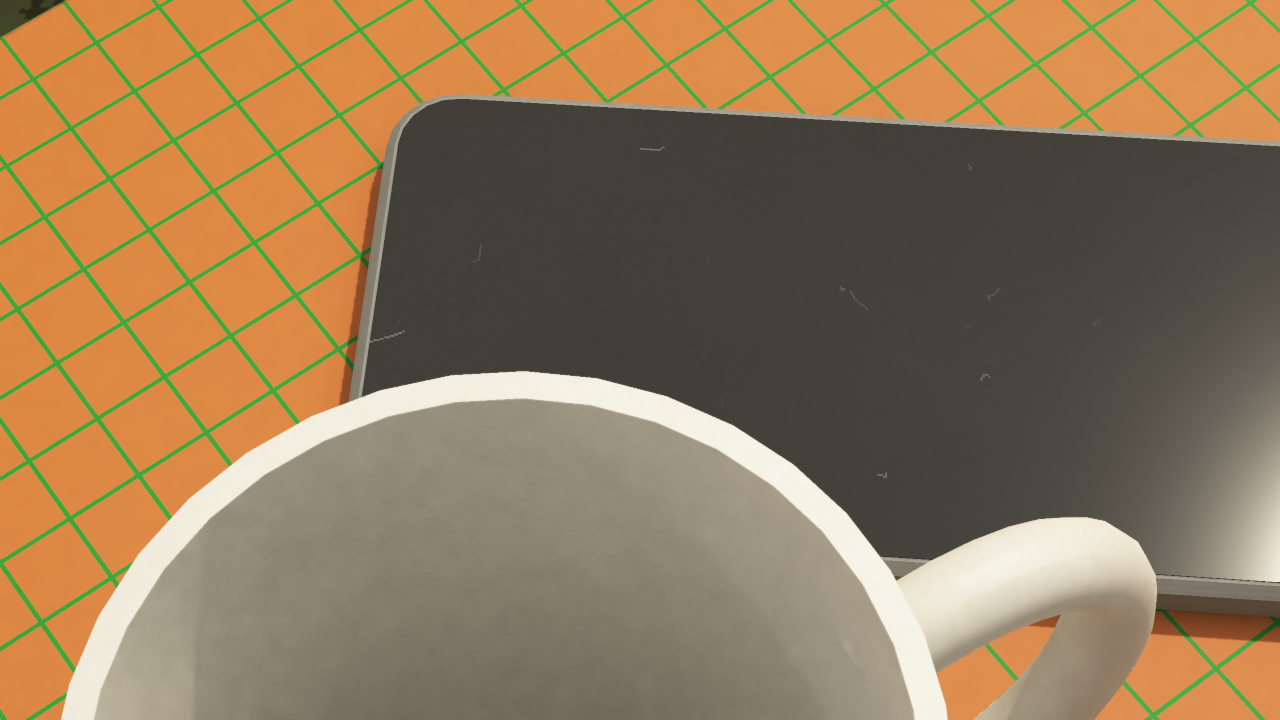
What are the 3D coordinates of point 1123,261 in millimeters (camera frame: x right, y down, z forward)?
(68, -14, 385)

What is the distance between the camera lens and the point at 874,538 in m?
0.36

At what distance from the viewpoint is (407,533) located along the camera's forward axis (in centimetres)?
29.1

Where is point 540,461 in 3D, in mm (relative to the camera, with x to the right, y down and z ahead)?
(-10, 10, 280)

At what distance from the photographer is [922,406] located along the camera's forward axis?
37.4 cm

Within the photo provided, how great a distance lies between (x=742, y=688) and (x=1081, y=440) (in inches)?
3.17

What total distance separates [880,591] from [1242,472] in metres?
0.12

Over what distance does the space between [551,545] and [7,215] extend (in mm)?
138

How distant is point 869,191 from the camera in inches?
15.39

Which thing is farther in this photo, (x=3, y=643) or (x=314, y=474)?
(x=3, y=643)

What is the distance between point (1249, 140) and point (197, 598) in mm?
190

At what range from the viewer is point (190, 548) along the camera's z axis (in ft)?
0.86

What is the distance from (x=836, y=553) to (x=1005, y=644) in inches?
4.38

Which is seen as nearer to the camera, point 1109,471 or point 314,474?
point 314,474

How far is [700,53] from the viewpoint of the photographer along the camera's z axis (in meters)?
0.41

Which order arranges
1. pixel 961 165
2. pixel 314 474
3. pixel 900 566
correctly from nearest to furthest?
pixel 314 474 → pixel 900 566 → pixel 961 165

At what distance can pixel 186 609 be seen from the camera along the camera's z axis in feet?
0.89

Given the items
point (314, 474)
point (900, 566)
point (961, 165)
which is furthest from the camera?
point (961, 165)

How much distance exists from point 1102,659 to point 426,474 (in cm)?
8.0

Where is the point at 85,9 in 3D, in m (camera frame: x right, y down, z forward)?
(-0.084, -0.053, 0.418)

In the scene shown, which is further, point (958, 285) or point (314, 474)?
point (958, 285)

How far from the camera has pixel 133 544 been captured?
37.5 centimetres

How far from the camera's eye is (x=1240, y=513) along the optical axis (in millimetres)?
366
